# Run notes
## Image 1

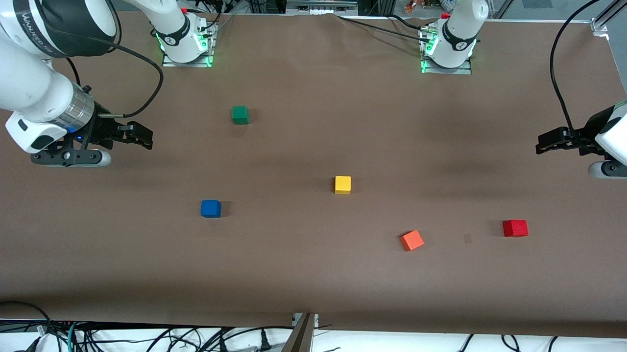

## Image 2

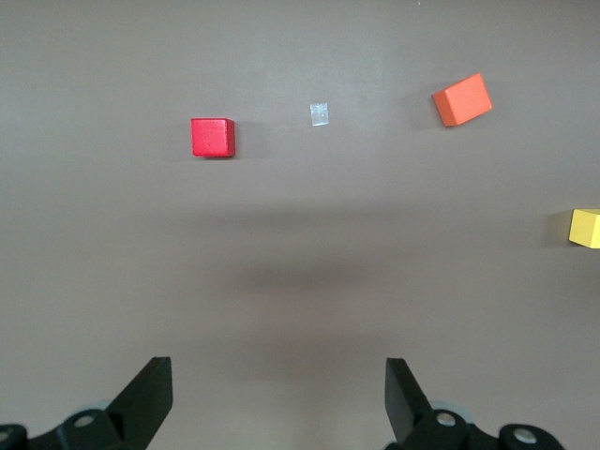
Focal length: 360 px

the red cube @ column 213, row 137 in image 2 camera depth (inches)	19.0
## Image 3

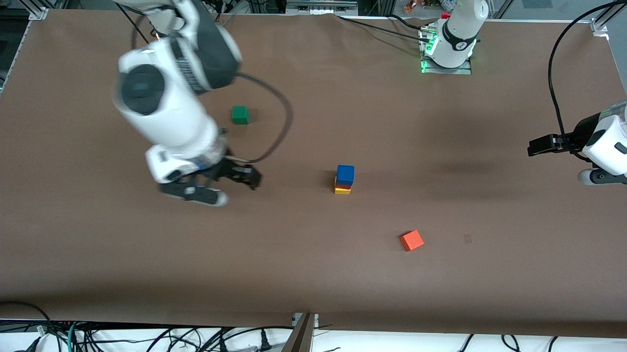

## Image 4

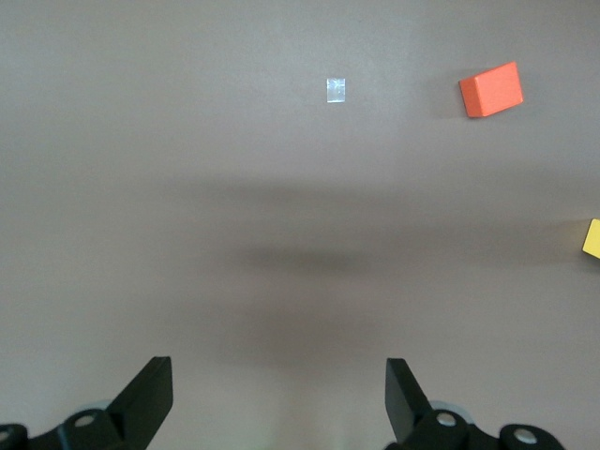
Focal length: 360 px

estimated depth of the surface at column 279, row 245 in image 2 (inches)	22.2
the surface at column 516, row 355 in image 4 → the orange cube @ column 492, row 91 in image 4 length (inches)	16.4
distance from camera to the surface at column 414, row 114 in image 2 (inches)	20.4
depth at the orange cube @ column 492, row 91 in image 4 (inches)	17.0
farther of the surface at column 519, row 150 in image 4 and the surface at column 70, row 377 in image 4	surface at column 70, row 377 in image 4
